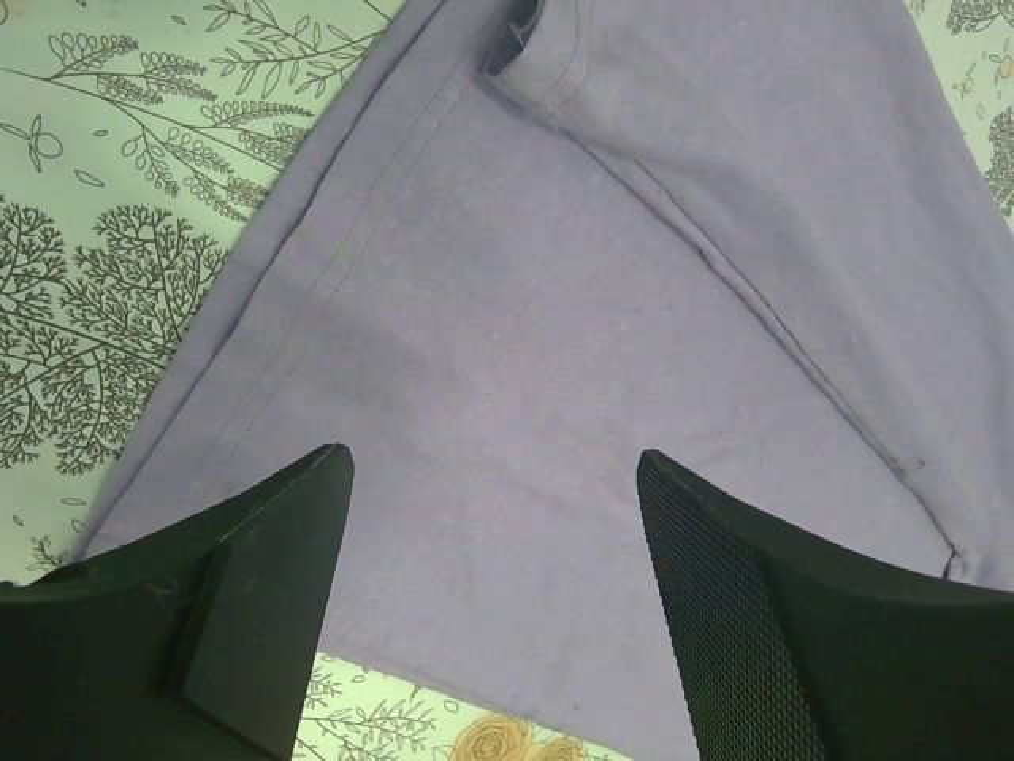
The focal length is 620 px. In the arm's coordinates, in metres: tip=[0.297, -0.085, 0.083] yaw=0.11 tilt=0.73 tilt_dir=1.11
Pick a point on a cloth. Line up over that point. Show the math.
Cloth: pixel (477, 313)
Spot straight below the gripper: (401, 388)
Gap right in the picture ≈ 0.027 m
Gap up in the picture ≈ 0.024 m
Picture right, in the arm's axes = (cos(yaw), sin(yaw)) = (cos(0.11), sin(0.11)) = (0.994, 0.110)
Picture up, in the arm's axes = (-sin(yaw), cos(yaw)) = (-0.110, 0.994)
Move = gap right × picture right + gap up × picture up = 0.027 × (0.994, 0.110) + 0.024 × (-0.110, 0.994) = (0.024, 0.027) m
Goal = tip + move = (0.297, -0.085) + (0.024, 0.027) = (0.321, -0.058) m
Length of the move = √(0.024² + 0.027²) = 0.036 m
Already lined up (within 0.02 m)? 0.036 ≥ 0.02, so no
